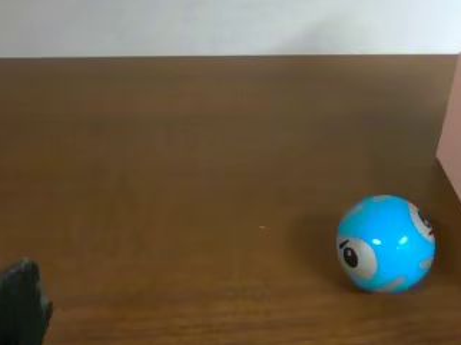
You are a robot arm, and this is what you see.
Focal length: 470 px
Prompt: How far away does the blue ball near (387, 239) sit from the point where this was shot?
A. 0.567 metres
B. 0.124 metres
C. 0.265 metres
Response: C

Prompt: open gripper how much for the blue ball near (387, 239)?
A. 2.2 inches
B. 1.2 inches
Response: A

